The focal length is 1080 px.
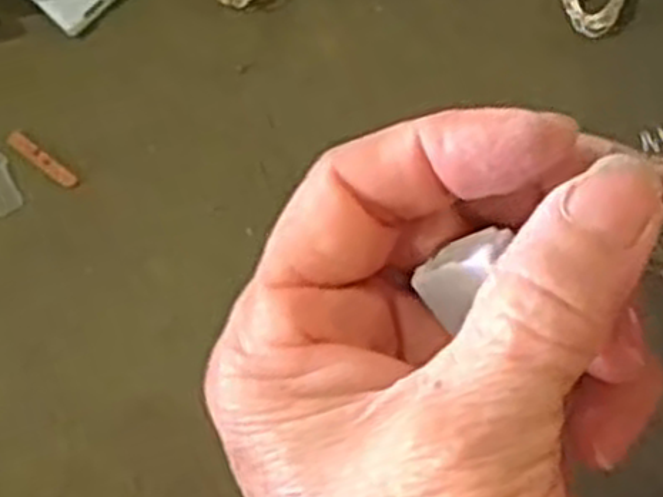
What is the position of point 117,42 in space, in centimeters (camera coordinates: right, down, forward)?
(-5.7, -5.6, 29.4)

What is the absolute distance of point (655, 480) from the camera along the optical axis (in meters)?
0.268

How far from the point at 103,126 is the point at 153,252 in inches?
1.47

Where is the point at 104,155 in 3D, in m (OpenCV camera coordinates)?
(-0.059, -0.025, 0.288)

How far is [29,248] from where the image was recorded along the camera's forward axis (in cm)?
28.7

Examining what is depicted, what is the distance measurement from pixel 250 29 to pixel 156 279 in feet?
0.236

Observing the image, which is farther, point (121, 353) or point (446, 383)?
point (121, 353)

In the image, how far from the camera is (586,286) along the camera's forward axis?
17.4cm

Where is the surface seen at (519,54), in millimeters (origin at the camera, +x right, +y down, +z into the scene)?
(52, -53, 290)

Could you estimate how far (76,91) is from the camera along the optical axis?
0.293 metres

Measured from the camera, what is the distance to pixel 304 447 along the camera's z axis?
0.189m

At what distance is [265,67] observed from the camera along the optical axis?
0.951 feet

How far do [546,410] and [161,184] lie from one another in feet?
0.472

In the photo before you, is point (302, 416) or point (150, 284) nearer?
point (302, 416)

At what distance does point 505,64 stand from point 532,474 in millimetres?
147

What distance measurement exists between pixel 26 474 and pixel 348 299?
11.7 centimetres

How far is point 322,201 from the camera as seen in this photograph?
19.8 cm

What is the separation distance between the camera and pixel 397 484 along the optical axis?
17.5 cm

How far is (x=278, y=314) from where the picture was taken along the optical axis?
7.62 inches

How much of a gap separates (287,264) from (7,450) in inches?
4.60
